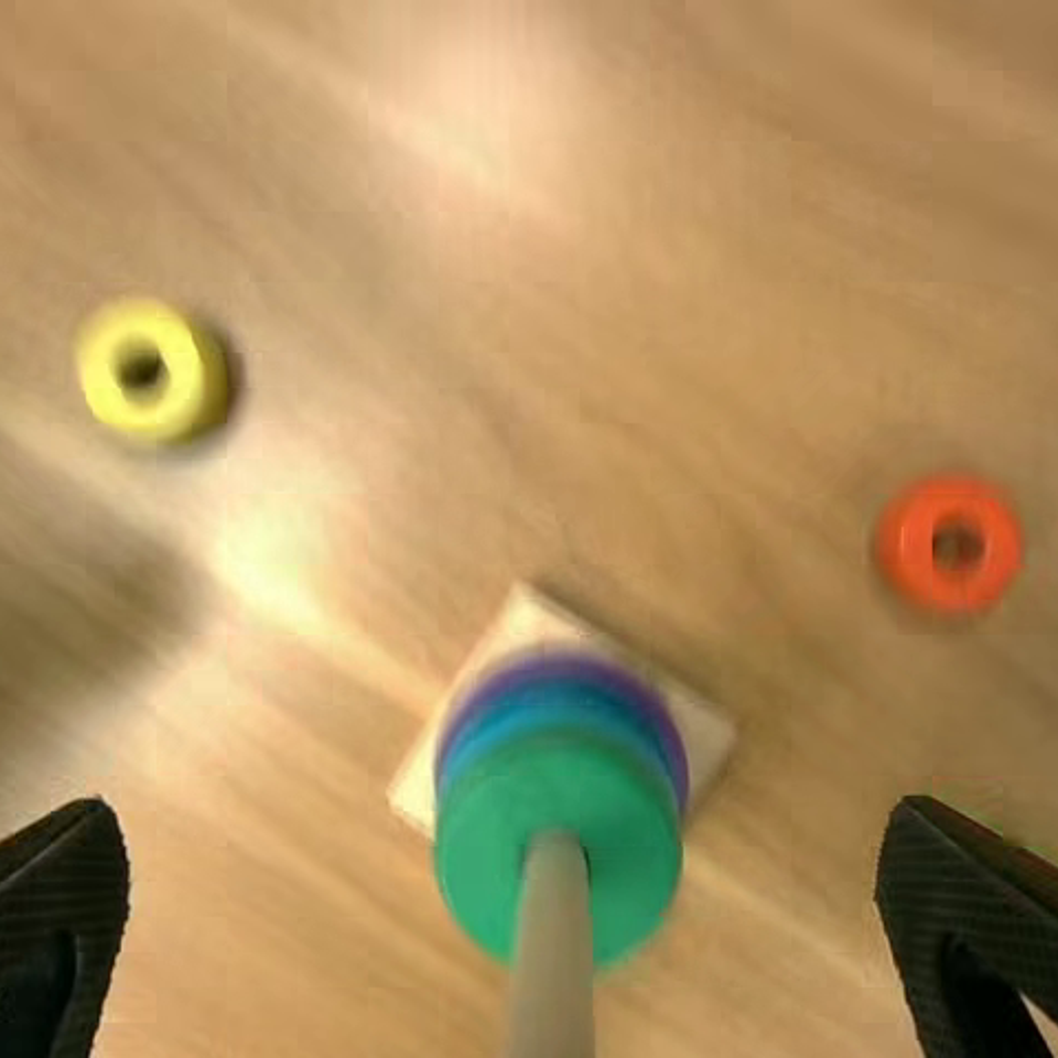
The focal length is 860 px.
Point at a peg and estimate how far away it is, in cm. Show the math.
Position in the image: (554, 946)
Endpoints: (519, 944), (591, 944)
Size in pixels = 591 − 519 = 72 px
Real size ≈ 1.3 cm
Distance = focal length × real size / size in pixels = 860 × 1.3 / 72 = 15.5 cm
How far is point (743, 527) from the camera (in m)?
0.290
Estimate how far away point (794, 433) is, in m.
0.288
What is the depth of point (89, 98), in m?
0.304
